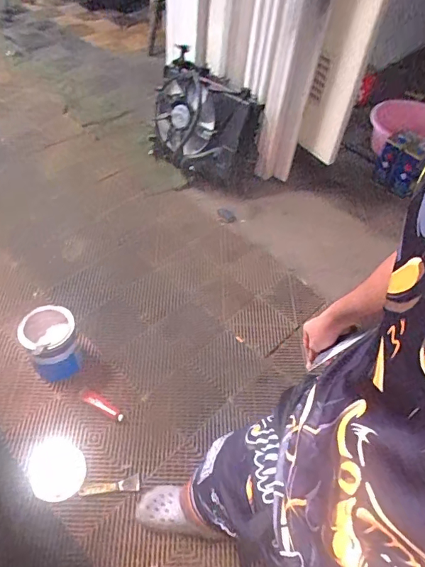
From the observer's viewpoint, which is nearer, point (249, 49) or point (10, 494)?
point (10, 494)

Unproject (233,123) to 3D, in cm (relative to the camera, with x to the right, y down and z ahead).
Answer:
(9.4, -70.3, 196.0)

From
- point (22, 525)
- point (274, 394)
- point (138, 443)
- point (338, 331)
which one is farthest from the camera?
point (274, 394)

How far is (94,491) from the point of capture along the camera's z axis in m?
1.251

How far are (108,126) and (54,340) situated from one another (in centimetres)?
134.9

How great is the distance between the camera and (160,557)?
1173 millimetres

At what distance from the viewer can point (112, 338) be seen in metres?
1.603

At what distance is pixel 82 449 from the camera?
134.0 centimetres

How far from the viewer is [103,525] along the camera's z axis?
1.206 m

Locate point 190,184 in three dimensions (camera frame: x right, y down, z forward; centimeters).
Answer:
(-10.6, -47.5, 214.0)

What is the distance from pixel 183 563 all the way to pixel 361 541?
1.046 meters

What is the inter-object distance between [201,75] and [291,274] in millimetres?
926

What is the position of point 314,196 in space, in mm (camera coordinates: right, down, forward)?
(502, -425, 2180)

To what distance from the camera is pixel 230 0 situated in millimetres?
1688

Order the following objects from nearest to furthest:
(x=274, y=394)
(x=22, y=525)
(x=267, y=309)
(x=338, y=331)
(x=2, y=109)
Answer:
(x=338, y=331) → (x=22, y=525) → (x=274, y=394) → (x=267, y=309) → (x=2, y=109)

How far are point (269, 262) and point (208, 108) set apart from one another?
724mm

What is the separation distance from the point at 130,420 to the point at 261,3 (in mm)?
1532

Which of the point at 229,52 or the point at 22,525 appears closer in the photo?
the point at 22,525

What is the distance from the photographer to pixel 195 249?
6.338ft

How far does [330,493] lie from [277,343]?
51.55 inches

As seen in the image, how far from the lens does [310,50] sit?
1673mm

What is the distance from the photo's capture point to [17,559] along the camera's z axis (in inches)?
43.91
